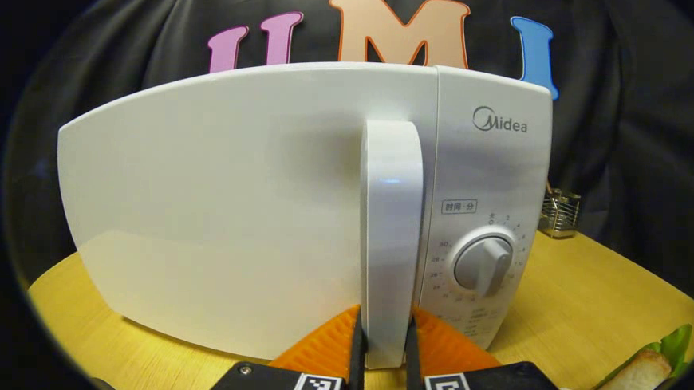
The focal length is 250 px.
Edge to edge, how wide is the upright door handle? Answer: Something like 0.8 inches.
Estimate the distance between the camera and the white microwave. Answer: Roughly 4.3 inches from the viewpoint.
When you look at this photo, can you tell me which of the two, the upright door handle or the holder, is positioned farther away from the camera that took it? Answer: That would be the holder.
